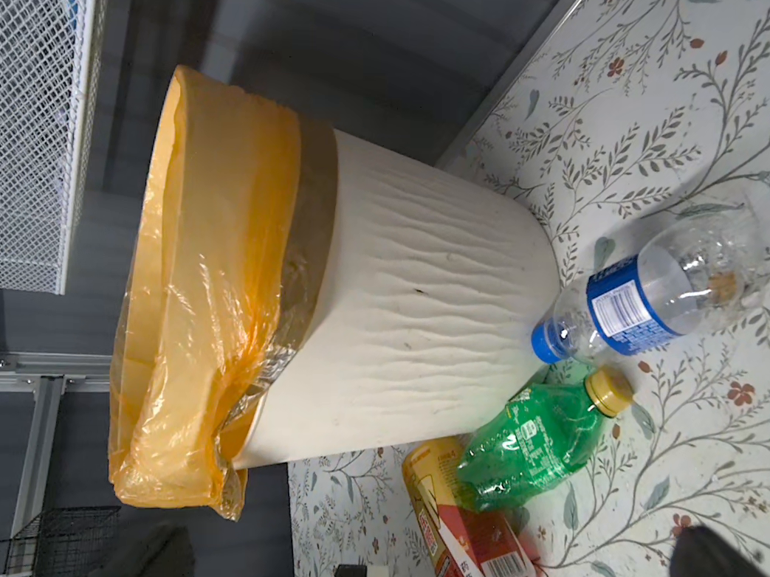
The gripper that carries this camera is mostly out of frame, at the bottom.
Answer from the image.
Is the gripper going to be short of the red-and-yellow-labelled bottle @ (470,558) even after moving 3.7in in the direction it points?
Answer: yes
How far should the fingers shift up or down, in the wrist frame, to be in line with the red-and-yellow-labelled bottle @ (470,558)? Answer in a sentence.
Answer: To line the gripper up with the red-and-yellow-labelled bottle @ (470,558) in its own frame, it must move 10.7in down.
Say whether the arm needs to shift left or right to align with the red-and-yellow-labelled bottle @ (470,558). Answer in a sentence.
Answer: The lateral correction needed for the red-and-yellow-labelled bottle @ (470,558) is to the right.
